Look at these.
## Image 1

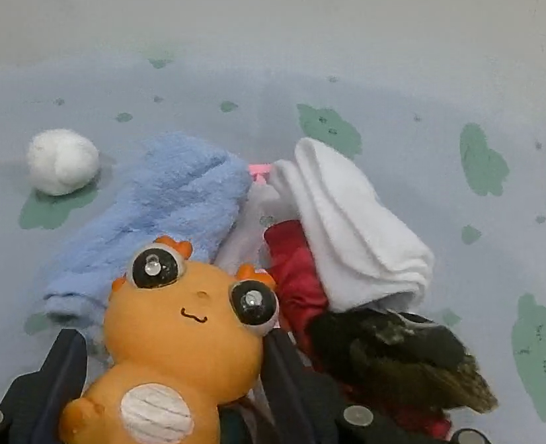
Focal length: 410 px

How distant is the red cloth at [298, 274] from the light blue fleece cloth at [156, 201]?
They're about 0.070 m apart.
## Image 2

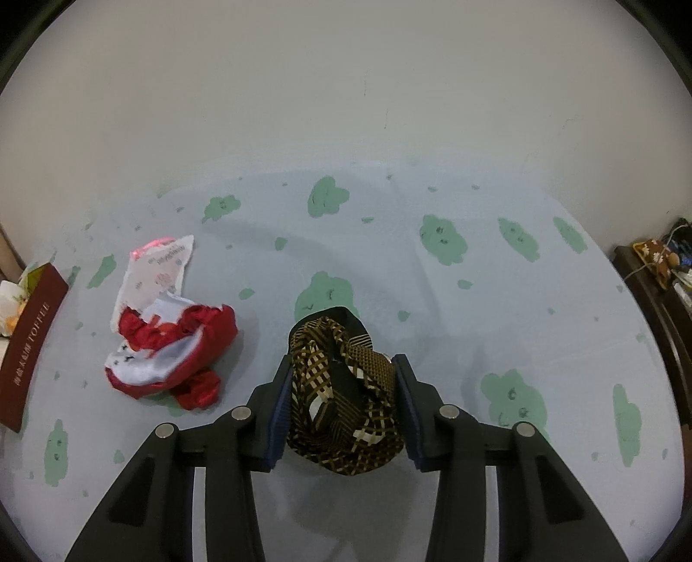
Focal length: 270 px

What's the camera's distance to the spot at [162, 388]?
0.107 m or so.
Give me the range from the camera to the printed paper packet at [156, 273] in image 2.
The camera is 0.202 m from the printed paper packet at [156, 273] in image 2.
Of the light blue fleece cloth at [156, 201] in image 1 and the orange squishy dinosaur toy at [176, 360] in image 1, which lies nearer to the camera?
Going with the orange squishy dinosaur toy.
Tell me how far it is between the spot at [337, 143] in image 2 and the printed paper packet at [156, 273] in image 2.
It's about 0.253 m.
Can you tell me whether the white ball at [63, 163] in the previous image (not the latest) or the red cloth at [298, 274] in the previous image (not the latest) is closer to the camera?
That's the red cloth.
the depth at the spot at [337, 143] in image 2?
Roughly 0.295 m from the viewpoint.
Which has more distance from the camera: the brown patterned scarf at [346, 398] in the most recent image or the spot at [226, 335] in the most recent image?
That would be the spot at [226, 335] in the most recent image.
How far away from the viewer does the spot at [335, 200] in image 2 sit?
0.271 m from the camera.
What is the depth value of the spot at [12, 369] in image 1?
Close to 0.149 m.
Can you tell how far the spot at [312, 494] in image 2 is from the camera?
0.106 m, roughly.
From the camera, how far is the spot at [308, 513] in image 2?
0.099 m.
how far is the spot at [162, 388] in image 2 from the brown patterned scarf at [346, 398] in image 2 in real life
0.095 m or so.
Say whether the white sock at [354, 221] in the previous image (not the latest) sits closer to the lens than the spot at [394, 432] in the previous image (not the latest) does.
No.
